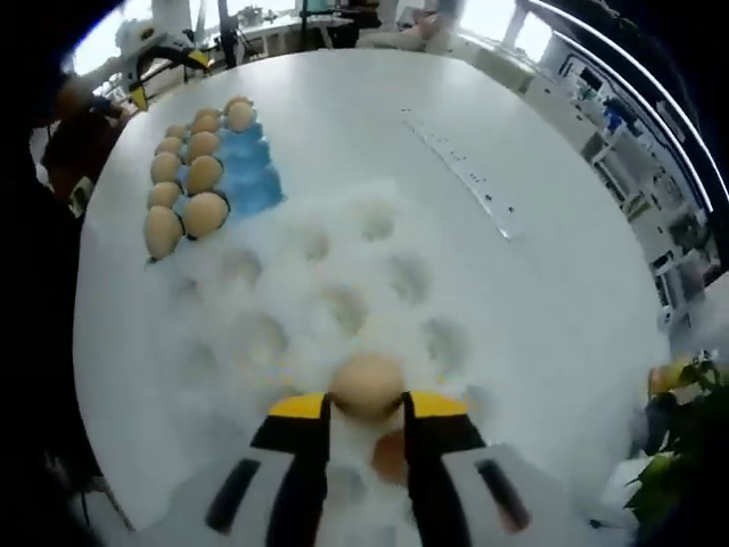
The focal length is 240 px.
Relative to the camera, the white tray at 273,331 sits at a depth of 13.4 centimetres.
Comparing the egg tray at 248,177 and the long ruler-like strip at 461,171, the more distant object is the long ruler-like strip.
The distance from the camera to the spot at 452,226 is 21.7 centimetres.
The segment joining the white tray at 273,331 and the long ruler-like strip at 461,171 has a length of 26.7 centimetres.
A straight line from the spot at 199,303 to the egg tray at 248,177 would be 12.1 centimetres long.
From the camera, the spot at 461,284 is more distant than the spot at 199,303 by 5.8 centimetres.
